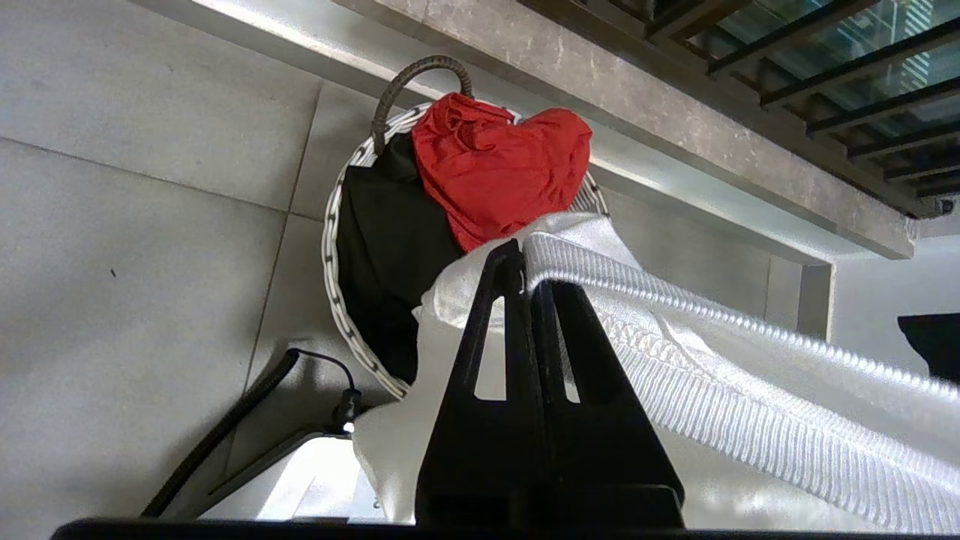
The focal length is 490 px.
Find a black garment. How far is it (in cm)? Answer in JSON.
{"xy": [398, 246], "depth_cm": 53.3}
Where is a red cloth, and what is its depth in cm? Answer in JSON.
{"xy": [501, 169], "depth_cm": 54.1}
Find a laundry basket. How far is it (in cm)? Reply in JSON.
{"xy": [385, 128], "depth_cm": 53.2}
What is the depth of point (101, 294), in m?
0.688
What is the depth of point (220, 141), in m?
0.764
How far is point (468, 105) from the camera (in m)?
0.565
